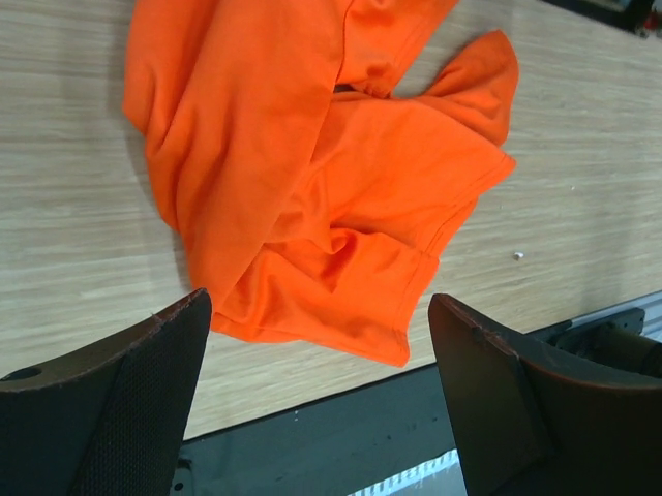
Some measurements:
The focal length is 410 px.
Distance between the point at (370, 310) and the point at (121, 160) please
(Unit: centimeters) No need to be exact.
21 cm

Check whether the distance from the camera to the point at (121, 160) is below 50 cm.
Yes

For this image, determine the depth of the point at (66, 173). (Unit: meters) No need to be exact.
Maybe 0.22 m.

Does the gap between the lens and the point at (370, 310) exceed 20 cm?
Yes

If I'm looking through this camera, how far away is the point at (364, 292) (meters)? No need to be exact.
About 0.32 m from the camera.

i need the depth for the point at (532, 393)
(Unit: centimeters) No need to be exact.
It's roughly 8 cm from the lens.

